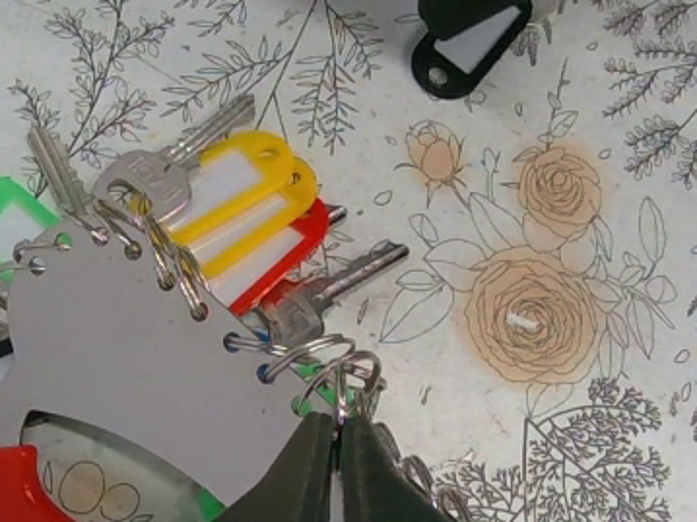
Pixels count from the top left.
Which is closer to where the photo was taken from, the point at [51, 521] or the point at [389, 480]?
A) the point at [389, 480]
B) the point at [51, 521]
A) the point at [389, 480]
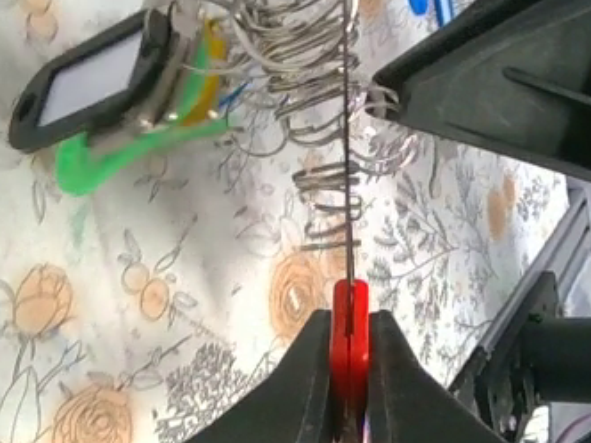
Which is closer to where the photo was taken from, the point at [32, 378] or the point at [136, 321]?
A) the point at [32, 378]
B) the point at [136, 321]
A) the point at [32, 378]
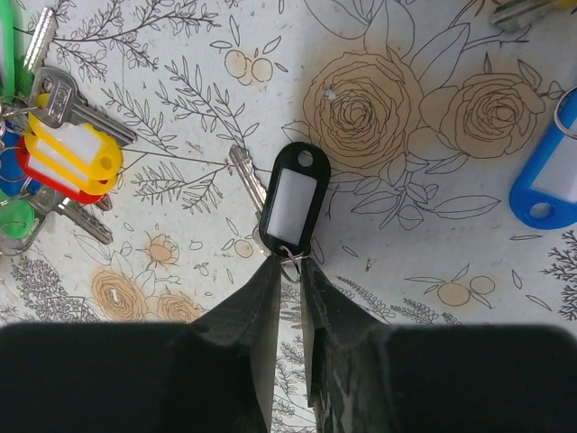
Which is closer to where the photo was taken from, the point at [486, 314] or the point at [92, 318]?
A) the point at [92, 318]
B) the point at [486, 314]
B) the point at [486, 314]
